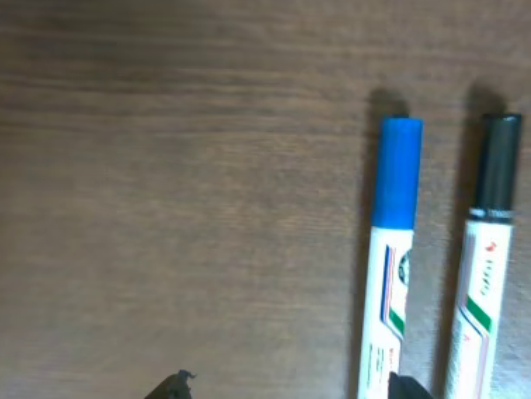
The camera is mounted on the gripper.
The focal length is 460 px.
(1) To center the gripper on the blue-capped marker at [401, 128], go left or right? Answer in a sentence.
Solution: The blue-capped marker at [401, 128] is positioned to the gripper's right.
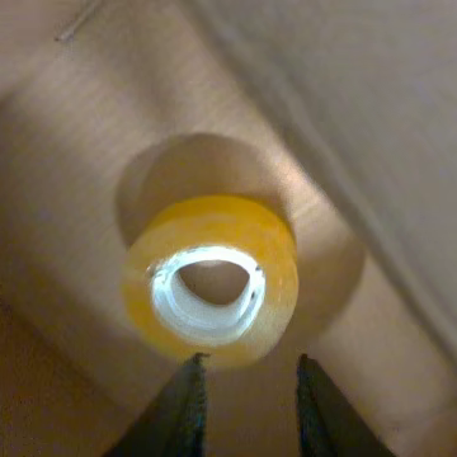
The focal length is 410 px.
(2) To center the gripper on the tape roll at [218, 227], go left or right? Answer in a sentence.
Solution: The tape roll at [218, 227] is positioned to the gripper's left.
